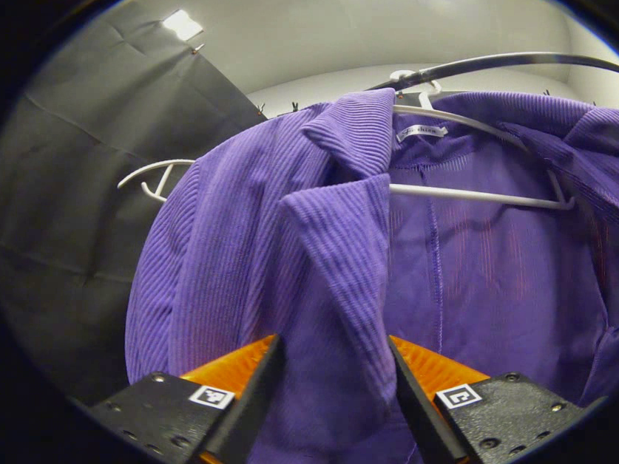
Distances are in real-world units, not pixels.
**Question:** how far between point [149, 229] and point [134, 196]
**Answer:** 11.5 centimeters

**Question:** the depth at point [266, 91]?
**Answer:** 210.4 centimeters

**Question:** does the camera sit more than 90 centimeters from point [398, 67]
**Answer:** yes

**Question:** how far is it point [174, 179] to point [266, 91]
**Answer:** 211.3 centimeters

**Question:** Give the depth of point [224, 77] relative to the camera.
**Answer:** 81.4 centimeters

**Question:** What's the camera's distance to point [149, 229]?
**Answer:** 55.8 centimeters

